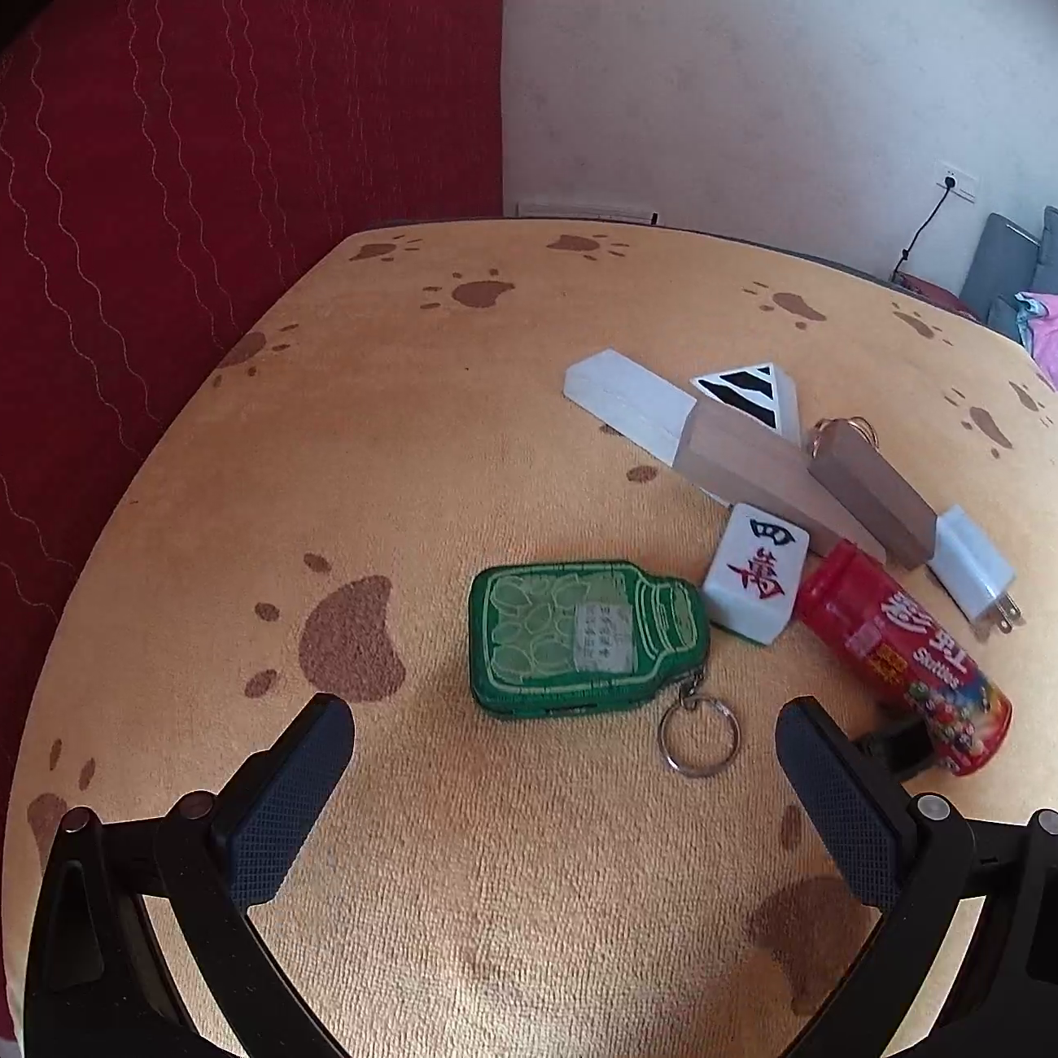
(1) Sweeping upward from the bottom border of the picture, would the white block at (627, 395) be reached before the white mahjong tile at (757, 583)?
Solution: No
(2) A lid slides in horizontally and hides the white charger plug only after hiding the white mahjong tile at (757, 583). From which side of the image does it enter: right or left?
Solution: Left
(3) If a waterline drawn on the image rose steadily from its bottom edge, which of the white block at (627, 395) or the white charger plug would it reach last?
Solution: The white block
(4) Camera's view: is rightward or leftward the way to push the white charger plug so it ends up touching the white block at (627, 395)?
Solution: Leftward
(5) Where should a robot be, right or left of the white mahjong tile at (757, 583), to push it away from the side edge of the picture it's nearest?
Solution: Right
